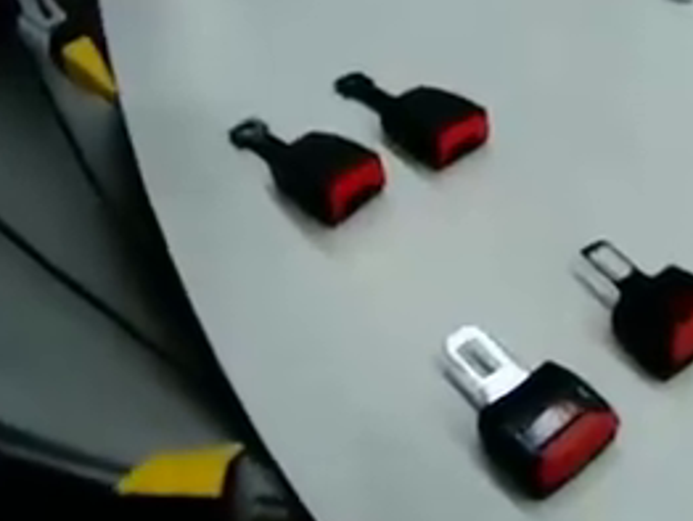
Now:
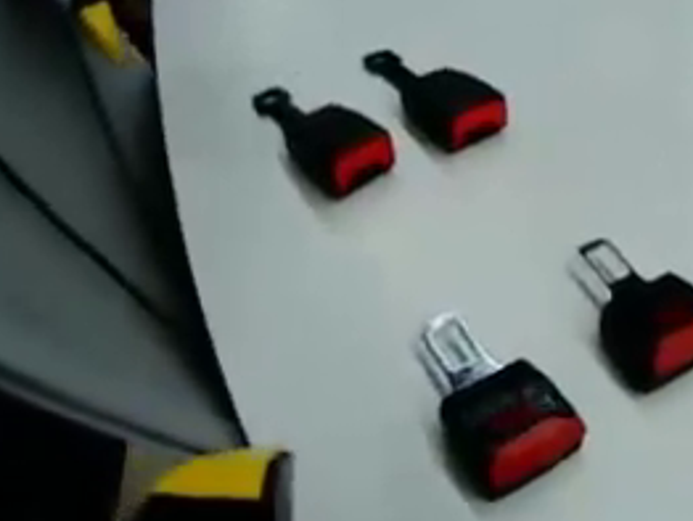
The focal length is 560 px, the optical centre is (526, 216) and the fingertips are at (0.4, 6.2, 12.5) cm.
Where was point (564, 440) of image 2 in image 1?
[601, 434]
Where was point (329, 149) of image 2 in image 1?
[320, 176]
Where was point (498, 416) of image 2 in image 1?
[535, 419]
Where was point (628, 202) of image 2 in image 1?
[616, 202]
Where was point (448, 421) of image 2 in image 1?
[486, 430]
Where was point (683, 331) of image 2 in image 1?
out of view
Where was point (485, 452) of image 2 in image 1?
[529, 455]
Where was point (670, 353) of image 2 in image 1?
[684, 341]
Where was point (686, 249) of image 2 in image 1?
[679, 242]
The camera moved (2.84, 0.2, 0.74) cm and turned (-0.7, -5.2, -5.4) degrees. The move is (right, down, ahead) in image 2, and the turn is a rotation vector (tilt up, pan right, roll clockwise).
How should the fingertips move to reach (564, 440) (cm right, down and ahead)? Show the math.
Same point in image 1: (601, 434)
Lens distortion: significant, but it mostly cancels in the depth
With the camera's turn undone = (601, 434) rotated by (0.7, 5.2, 5.4) degrees = (632, 438)
Shift in x = 632 − 564 = 68 px
Pixels from centre = 632 − 526 = 106 px
Depth = (focal length × move right − pixels from centre × move ahead) ÷ shift = (560 × 2.84 − 106 × 0.74) ÷ 68 = (1590.4 − 78.44) ÷ 68 = 1511.96 ÷ 68 = 22.2 cm
Right of the camera ≈ 1.6 cm
Down from the camera ≈ 9.4 cm
From the fingertips = (right, down, depth) − fingertips = (1.6, 9.4, 22.2) − (0.4, 6.2, 12.5) = (1.2, 3.2, 9.7) cm
Would the fingertips close on that exact spot? no
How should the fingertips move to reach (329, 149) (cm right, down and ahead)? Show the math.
Same point in image 1: (320, 176)
Lens distortion: small
With the camera's turn undone = (320, 176) rotated by (0.7, 5.2, 5.4) degrees = (381, 154)
Shift in x = 381 − 329 = 52 px
Pixels from centre = 381 − 526 = -145 px
Depth = (focal length × move right − pixels from centre × move ahead) ÷ shift = (560 × 2.84 − (-145) × 0.74) ÷ 52 = (1590.4 − (-107.3)) ÷ 52 = 1697.7 ÷ 52 = 32.6 cm
Right of the camera ≈ -12.1 cm
Down from the camera ≈ -4.1 cm
From the fingertips = (right, down, depth) − fingertips = (-12.1, -4.1, 32.6) − (0.4, 6.2, 12.5) = (-12.5, -10.3, 20.1) cm
Would the fingertips close on that exact spot? no
